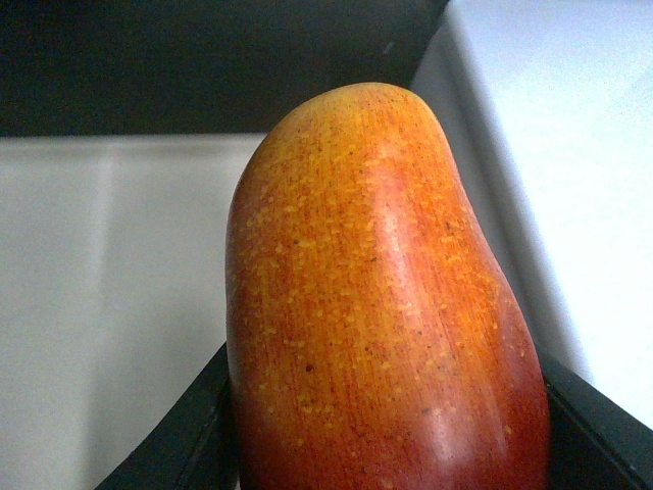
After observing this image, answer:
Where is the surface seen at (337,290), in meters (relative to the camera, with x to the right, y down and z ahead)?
(0.000, 0.005, 0.060)

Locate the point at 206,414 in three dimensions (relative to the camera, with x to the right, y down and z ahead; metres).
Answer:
(-0.022, 0.028, 0.070)

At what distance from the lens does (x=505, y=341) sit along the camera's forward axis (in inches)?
2.68

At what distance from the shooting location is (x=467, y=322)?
6.2cm

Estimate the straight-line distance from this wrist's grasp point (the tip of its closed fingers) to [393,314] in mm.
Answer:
43

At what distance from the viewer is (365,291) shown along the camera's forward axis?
60 mm

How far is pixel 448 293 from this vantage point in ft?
0.204

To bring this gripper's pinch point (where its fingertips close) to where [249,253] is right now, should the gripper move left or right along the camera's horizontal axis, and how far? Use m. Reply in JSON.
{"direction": "left", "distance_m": 0.023}

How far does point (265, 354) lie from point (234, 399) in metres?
0.013

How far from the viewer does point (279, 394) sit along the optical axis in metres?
0.062

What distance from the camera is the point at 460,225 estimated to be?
0.069 metres

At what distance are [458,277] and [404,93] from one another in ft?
0.124

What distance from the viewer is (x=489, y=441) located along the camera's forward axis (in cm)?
5.9

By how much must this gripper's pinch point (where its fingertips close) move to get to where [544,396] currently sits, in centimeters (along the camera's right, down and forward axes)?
(2.7, 0.2, -2.9)

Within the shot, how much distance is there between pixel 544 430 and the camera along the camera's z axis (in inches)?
2.68

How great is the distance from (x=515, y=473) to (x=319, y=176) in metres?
0.055

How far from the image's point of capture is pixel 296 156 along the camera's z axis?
0.070 meters

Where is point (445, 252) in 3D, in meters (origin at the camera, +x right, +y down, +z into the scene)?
(0.017, 0.000, 0.065)

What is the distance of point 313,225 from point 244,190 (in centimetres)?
1.9

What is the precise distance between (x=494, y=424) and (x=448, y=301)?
0.76 inches
